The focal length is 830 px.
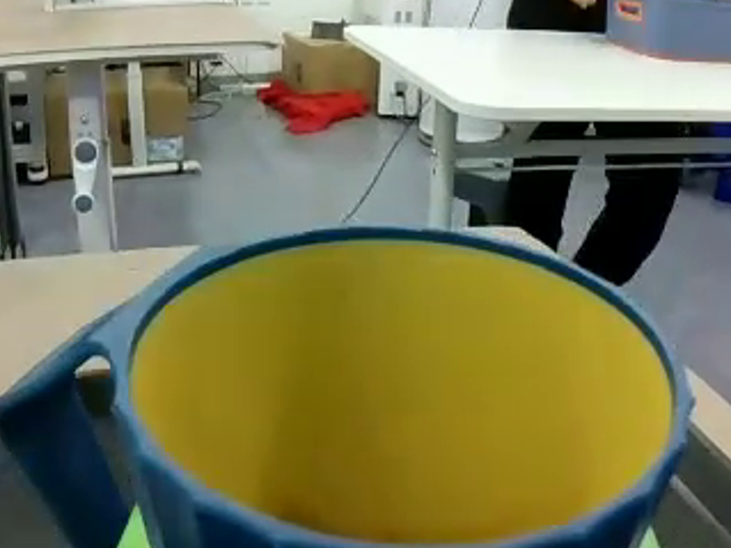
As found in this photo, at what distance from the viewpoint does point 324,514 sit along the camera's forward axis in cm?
14.8

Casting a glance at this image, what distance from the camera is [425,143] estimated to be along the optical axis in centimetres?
366.1

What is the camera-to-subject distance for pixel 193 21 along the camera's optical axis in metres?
1.35

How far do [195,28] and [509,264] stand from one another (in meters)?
1.26

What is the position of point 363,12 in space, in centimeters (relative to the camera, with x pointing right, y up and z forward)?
(-1.7, 143.0, 437.5)

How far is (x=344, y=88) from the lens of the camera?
3.94 metres

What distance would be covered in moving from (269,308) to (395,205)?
9.331 ft

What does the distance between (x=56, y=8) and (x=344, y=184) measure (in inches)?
68.14

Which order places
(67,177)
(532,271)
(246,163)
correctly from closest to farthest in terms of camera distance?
(532,271) → (67,177) → (246,163)

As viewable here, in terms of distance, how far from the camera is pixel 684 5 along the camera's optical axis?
1.15 meters

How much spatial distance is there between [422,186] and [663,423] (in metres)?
3.07

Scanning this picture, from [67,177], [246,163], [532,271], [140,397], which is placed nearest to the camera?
[140,397]

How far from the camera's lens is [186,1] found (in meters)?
1.56

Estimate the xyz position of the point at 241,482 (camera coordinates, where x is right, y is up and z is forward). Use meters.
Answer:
(-0.021, -0.035, 0.133)

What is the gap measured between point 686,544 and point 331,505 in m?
0.15

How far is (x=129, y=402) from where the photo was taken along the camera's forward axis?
0.300 feet

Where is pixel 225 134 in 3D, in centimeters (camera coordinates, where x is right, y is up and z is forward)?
(-64.2, 63.7, 371.1)

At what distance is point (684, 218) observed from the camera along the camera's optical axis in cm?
310.2

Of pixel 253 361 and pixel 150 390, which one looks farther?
pixel 253 361

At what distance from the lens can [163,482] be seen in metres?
0.08

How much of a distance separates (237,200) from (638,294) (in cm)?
143.2

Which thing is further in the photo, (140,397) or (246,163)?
(246,163)

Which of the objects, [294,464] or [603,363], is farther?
[294,464]
